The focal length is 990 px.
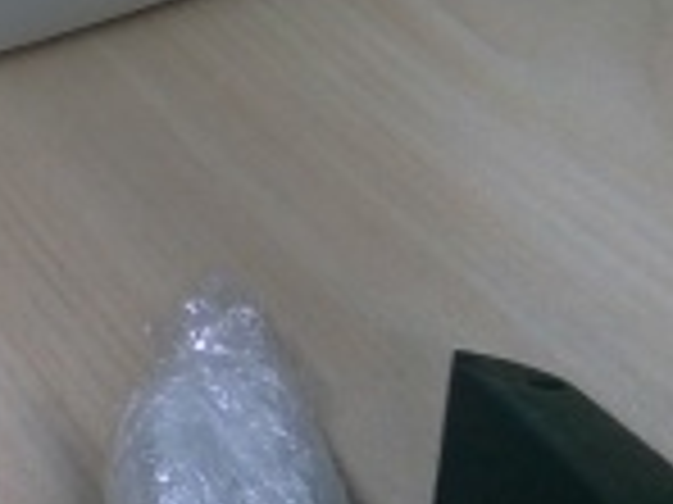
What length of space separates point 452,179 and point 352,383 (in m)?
0.034

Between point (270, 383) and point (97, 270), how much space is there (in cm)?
3.4

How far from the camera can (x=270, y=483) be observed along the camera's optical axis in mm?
102

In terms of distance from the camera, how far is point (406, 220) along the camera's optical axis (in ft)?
0.459

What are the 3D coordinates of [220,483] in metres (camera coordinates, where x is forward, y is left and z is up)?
(0.100, 0.012, -0.024)

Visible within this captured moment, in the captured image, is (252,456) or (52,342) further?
(52,342)

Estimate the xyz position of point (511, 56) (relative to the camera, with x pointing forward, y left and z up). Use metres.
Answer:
(0.156, -0.024, 0.028)

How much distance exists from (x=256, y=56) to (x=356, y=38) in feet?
0.050

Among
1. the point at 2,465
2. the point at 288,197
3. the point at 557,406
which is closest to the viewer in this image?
the point at 557,406

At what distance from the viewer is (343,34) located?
0.156 meters

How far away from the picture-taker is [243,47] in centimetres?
15.3

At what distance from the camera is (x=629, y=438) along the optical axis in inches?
3.22

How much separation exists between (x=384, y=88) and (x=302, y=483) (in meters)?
0.068

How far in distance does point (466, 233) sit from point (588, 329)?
2.0 centimetres

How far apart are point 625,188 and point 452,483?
67 mm

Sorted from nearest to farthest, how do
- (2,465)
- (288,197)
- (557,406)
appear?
(557,406) → (2,465) → (288,197)

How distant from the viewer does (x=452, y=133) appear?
14.8cm

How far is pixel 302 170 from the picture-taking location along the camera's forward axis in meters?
0.142

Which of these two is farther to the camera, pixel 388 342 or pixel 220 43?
pixel 220 43

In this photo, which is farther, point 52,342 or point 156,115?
point 156,115

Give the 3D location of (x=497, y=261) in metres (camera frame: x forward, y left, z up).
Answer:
(0.138, -0.020, -0.002)

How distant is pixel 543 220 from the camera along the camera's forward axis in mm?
142

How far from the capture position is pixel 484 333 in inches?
5.21
